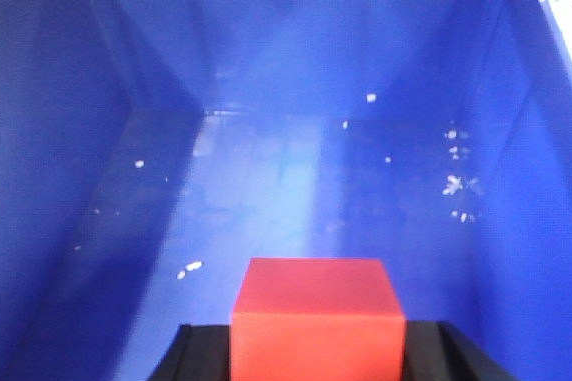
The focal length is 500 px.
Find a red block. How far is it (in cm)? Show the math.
Pixel: (318, 325)
Edge pixels: (231, 358), (401, 361)
Apparent size = √((401 - 231)² + (361 - 358)²) = 170 px
Physical size ≈ 3.5 cm
Distance = focal length · physical size / apparent size = 500 · 3.5 / 170 = 10.3 cm
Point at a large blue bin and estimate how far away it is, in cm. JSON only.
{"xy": [178, 140], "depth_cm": 44.7}
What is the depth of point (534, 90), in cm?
28.3
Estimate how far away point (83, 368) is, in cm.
31.7
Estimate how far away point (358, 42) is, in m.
0.41
